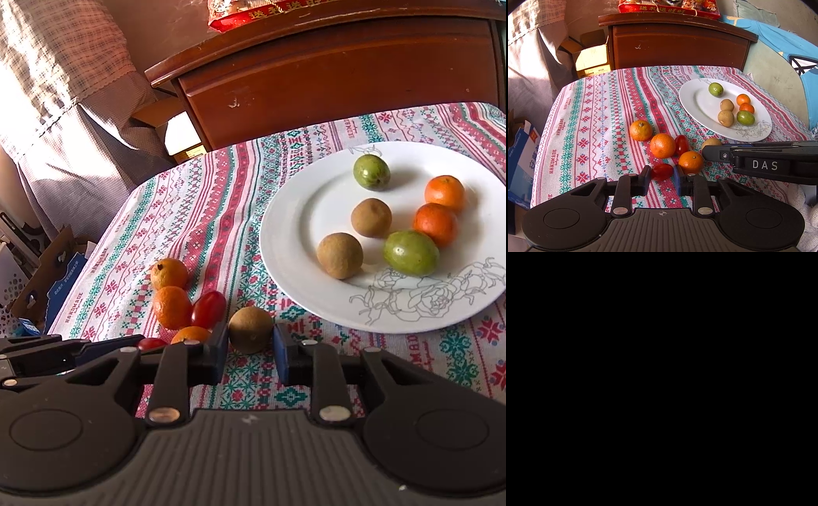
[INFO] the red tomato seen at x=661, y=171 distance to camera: 0.156 metres
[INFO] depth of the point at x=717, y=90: 0.275 metres
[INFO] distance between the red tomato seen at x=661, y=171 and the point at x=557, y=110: 0.244 metres
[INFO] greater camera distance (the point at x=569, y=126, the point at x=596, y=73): the point at x=596, y=73
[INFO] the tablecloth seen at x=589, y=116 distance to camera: 0.231 metres
